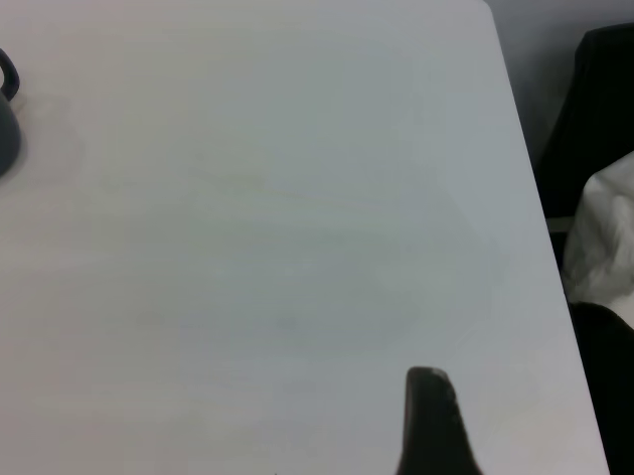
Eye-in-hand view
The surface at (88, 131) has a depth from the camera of 0.579 m.
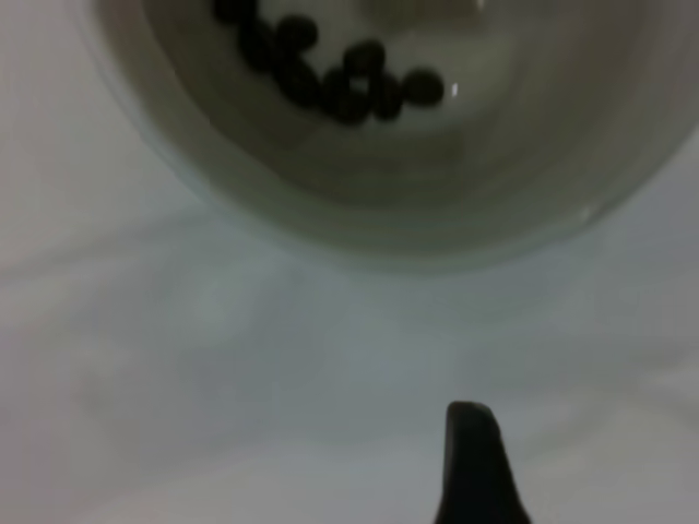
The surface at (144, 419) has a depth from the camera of 0.218 m.
